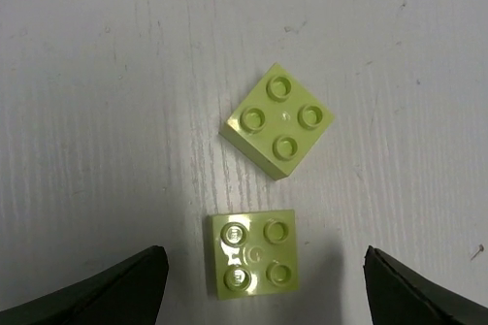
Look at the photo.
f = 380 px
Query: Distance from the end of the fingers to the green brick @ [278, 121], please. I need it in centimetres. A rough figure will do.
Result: 5 centimeters
